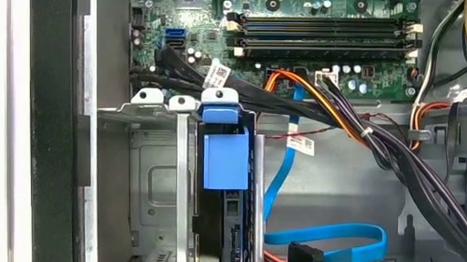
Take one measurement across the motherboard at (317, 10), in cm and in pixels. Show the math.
Physical size ≈ 24.5 cm
Edge pixels: (132, 10), (418, 10)
Size in the image = 418 - 132 = 286 px
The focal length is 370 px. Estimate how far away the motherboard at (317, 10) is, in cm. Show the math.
Depth = focal length · physical size / size in the image = 370 · 24.5 / 286 = 31.7 cm
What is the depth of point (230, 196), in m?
0.183
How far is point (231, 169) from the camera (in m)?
0.177
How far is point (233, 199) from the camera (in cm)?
18.3
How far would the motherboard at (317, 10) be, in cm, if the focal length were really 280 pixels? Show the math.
Depth = focal length · physical size / size in the image = 280 · 24.5 / 286 = 24.0 cm
